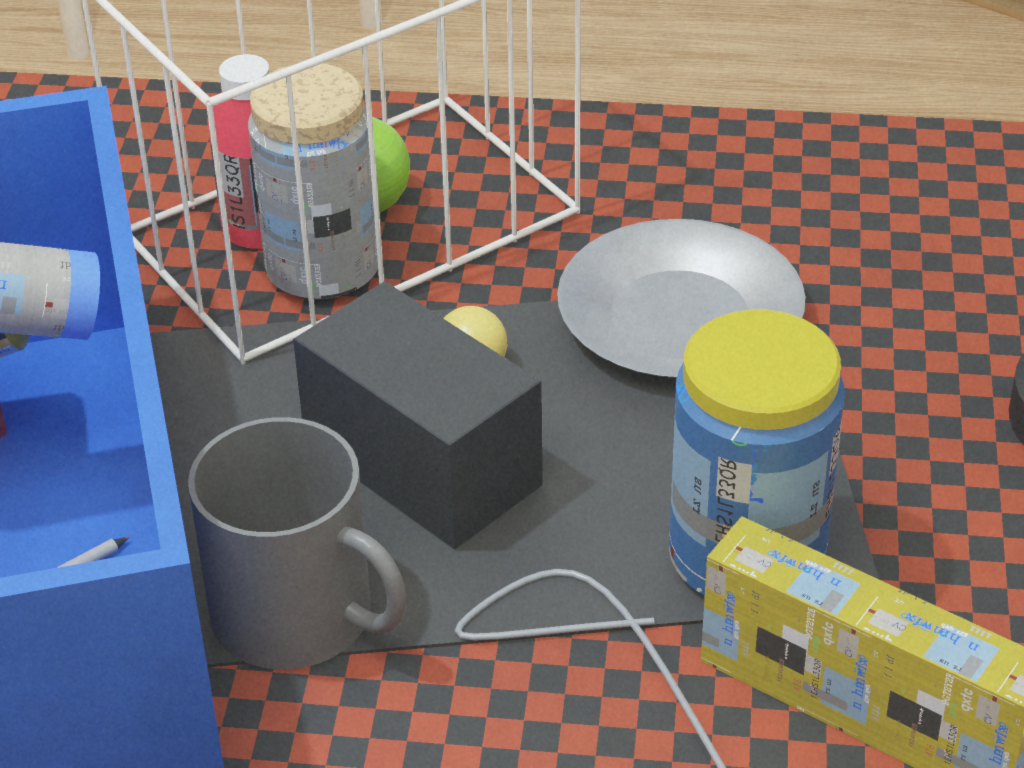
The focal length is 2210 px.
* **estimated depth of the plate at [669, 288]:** 136 cm
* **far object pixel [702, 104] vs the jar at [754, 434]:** Pixel [702, 104]
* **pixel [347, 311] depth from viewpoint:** 123 cm
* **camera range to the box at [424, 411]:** 117 cm
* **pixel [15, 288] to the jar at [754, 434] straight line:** 38 cm
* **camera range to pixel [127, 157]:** 148 cm
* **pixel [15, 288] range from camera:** 112 cm
